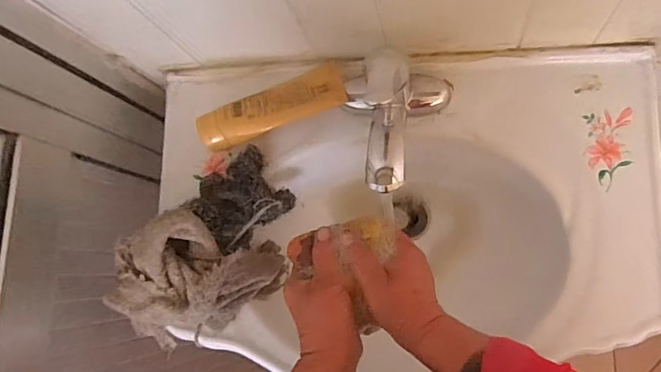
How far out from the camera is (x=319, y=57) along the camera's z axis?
0.581 metres

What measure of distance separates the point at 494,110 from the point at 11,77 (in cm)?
50.2

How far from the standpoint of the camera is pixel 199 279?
0.528 meters

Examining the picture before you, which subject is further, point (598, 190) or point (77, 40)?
point (77, 40)

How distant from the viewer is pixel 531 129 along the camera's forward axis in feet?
1.741

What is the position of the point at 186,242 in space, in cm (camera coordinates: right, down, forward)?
(-15.7, 6.4, 55.4)

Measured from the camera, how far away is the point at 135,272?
1.858ft

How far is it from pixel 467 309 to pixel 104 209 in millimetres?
471

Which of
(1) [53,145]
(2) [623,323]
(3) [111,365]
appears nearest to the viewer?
(2) [623,323]

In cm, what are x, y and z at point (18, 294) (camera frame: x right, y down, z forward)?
(-30.0, 10.7, 50.6)

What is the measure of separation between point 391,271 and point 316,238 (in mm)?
79

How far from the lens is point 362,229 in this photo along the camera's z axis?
42.2 centimetres

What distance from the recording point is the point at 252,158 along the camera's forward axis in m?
0.586

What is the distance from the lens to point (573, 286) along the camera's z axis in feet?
1.594

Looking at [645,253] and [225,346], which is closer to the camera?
[645,253]

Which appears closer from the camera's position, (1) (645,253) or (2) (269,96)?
(1) (645,253)

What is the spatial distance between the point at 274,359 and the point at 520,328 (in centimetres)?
28.8

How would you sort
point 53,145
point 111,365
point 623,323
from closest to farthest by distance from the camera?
1. point 623,323
2. point 53,145
3. point 111,365

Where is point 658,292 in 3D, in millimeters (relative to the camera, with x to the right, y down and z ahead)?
(355, 116, 460)

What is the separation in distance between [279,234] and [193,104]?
0.202 m

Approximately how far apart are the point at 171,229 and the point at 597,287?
471mm

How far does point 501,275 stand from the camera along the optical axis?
565 millimetres

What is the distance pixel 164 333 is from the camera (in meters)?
0.596
